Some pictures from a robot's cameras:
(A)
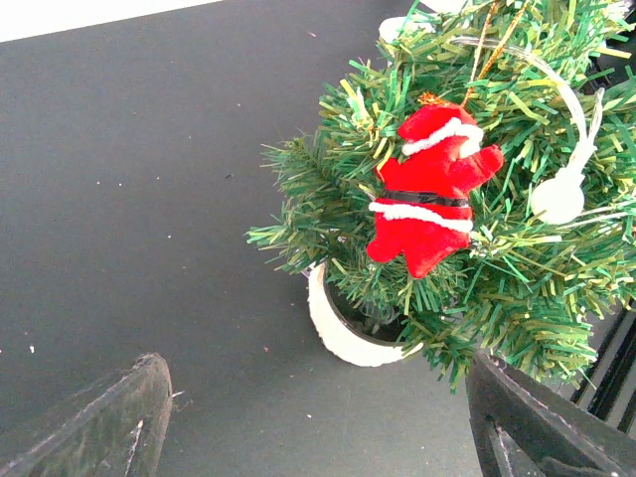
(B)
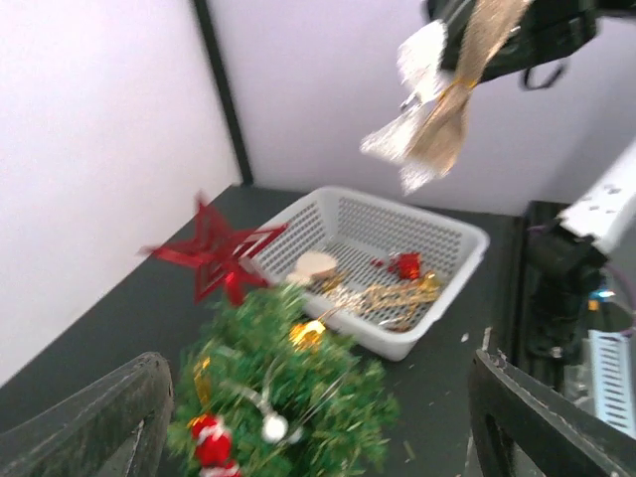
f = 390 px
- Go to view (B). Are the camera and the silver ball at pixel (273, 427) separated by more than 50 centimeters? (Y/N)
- N
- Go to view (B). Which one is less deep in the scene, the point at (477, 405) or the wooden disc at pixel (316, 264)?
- It's the point at (477, 405).
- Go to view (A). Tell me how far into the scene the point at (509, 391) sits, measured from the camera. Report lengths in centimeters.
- The point at (509, 391) sits about 7.4 centimeters away.
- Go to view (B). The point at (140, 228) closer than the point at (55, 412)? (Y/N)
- N
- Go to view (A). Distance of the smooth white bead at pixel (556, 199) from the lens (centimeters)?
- Close to 12.4 centimeters.
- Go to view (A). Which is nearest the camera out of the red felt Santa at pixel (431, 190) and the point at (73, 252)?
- It looks like the red felt Santa at pixel (431, 190) is nearer.
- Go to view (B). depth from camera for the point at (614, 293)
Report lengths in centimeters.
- The camera is 60.8 centimeters from the point at (614, 293).
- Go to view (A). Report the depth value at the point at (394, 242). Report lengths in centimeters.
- Its depth is about 13.6 centimeters.
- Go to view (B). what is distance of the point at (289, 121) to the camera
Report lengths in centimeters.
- 95.4 centimeters or so.
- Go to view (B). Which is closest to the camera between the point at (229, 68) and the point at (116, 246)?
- The point at (116, 246) is closer to the camera.
